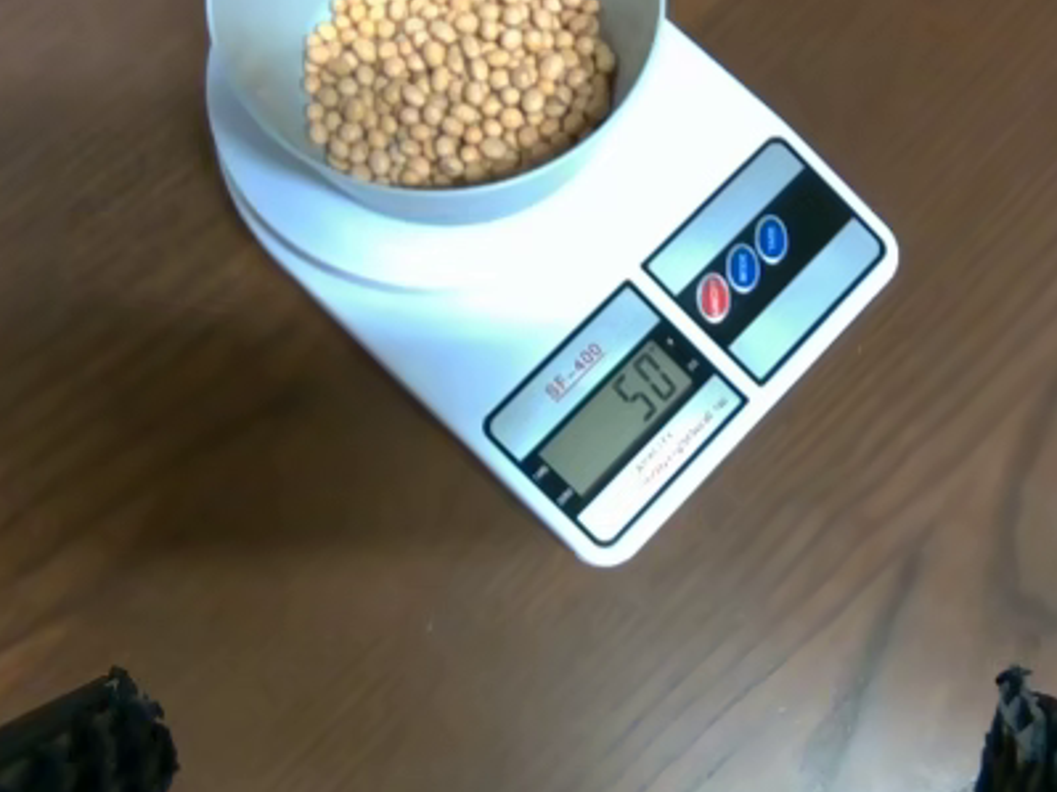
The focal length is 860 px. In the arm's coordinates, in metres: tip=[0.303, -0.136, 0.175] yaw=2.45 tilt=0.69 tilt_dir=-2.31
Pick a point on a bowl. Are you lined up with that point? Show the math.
Bowl: pixel (260, 35)
Spot straight below the gripper: (555, 671)
Offset right in the image ≈ -0.084 m
Offset up in the image ≈ 0.169 m
Image right, in the arm's axes = (cos(yaw), sin(yaw)) = (cos(2.45), sin(2.45)) = (-0.770, 0.638)
Image up, in the arm's axes = (-sin(yaw), cos(yaw)) = (-0.638, -0.770)
Move = offset right · image right + offset up · image up = -0.084 · (-0.770, 0.638) + 0.169 · (-0.638, -0.770) = (-0.043, -0.184) m
New position = tip + move = (0.303, -0.136) + (-0.043, -0.184) = (0.260, -0.320) m
Length of the move = √((-0.043)² + (-0.184)²) = 0.189 m
Lined up (within 0.02 m)? 0.189 ≥ 0.02, so no
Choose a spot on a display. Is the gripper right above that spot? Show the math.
Display: pixel (623, 409)
Spot straight below the gripper: (555, 671)
Offset right in the image ≈ 0.020 m
Offset up in the image ≈ 0.080 m
Image right, in the arm's axes = (cos(yaw), sin(yaw)) = (cos(2.45), sin(2.45)) = (-0.770, 0.638)
Image up, in the arm's axes = (-sin(yaw), cos(yaw)) = (-0.638, -0.770)
Move = offset right · image right + offset up · image up = 0.020 · (-0.770, 0.638) + 0.080 · (-0.638, -0.770) = (-0.066, -0.049) m
New position = tip + move = (0.303, -0.136) + (-0.066, -0.049) = (0.237, -0.185) m
Length of the move = √((-0.066)² + (-0.049)²) = 0.082 m
Lined up (within 0.02 m)? 0.082 ≥ 0.02, so no
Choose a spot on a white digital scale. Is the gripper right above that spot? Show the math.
White digital scale: pixel (602, 327)
Spot straight below the gripper: (555, 671)
Offset right in the image ≈ 0.013 m
Offset up in the image ≈ 0.105 m
Image right, in the arm's axes = (cos(yaw), sin(yaw)) = (cos(2.45), sin(2.45)) = (-0.770, 0.638)
Image up, in the arm's axes = (-sin(yaw), cos(yaw)) = (-0.638, -0.770)
Move = offset right · image right + offset up · image up = 0.013 · (-0.770, 0.638) + 0.105 · (-0.638, -0.770) = (-0.077, -0.073) m
New position = tip + move = (0.303, -0.136) + (-0.077, -0.073) = (0.226, -0.209) m
Length of the move = √((-0.077)² + (-0.073)²) = 0.106 m
Lined up (within 0.02 m)? 0.106 ≥ 0.02, so no
